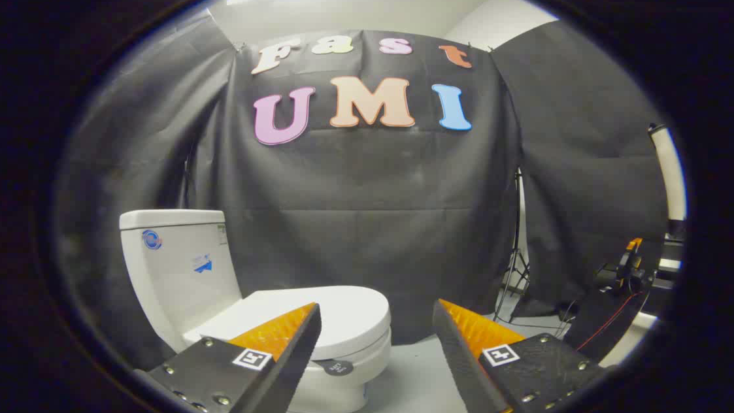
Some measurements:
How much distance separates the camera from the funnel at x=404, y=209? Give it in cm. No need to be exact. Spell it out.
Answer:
Not found.
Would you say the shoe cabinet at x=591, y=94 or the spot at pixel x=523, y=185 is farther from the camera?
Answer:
Not visible.
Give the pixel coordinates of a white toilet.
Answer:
x=216, y=288
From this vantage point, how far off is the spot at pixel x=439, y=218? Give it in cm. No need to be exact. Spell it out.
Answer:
Eighty-two centimetres.
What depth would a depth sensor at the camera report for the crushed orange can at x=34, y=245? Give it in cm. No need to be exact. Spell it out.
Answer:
No crushed orange can in this image.
